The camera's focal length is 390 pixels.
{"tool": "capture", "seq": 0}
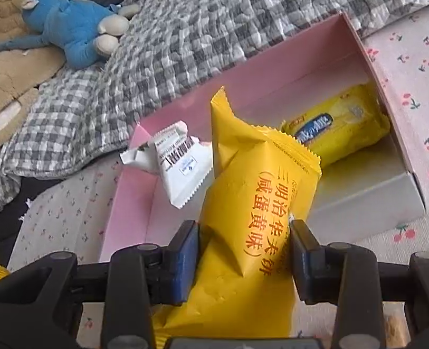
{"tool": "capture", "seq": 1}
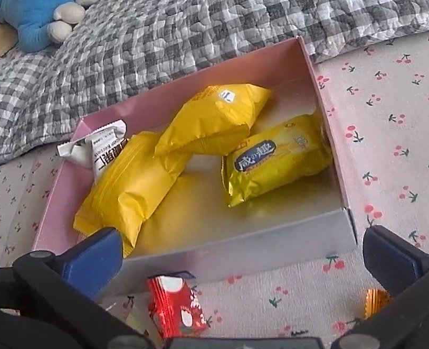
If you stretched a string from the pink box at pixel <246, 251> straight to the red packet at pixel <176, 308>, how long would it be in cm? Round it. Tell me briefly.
Around 5 centimetres, point to point.
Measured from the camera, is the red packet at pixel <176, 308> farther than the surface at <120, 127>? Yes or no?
No.
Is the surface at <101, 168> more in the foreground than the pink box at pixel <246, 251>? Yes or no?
No.
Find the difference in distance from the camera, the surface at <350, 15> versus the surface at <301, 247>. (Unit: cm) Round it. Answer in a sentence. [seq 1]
The surface at <350, 15> is farther by 11 centimetres.
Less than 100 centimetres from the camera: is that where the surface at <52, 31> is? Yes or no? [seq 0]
Yes.
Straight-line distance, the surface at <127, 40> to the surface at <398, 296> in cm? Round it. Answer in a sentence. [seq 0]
I'd say 64 centimetres.
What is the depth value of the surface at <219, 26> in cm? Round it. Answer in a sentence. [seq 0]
I'd estimate 43 centimetres.
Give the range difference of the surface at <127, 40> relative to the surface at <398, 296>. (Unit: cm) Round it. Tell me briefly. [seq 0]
Around 55 centimetres deeper.
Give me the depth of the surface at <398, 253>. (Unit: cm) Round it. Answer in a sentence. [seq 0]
I'd say 21 centimetres.
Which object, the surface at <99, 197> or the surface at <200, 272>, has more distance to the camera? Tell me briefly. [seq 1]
The surface at <99, 197>.
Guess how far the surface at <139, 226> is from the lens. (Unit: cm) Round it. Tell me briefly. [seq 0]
Somewhere near 37 centimetres.
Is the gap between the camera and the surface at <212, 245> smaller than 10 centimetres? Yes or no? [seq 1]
No.
